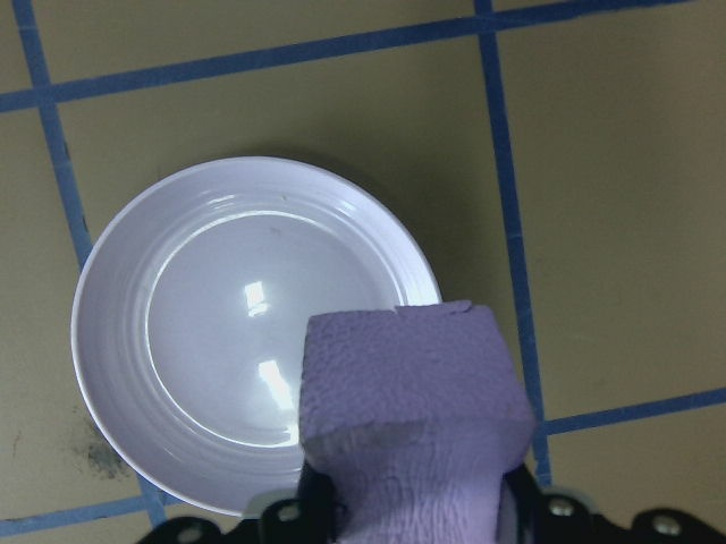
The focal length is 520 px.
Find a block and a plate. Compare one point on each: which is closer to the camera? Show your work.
Block: pixel (411, 423), depth ≈ 12.2 cm
Plate: pixel (205, 329), depth ≈ 29.7 cm
Depths: 12.2 < 29.7
Closer: block
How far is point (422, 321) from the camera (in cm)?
16.1
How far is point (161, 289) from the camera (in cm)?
29.0
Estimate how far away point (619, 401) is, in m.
0.32
